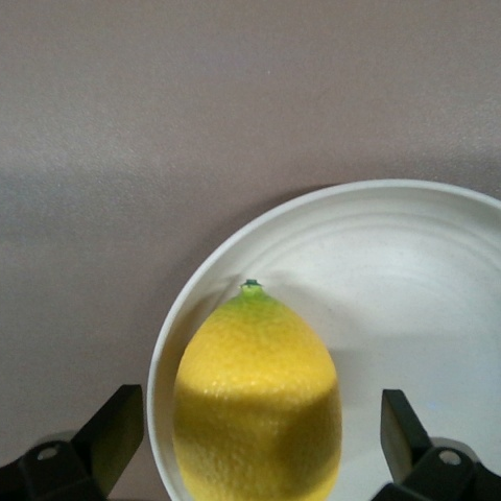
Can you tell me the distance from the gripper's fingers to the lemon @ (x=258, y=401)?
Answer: 4.0 centimeters
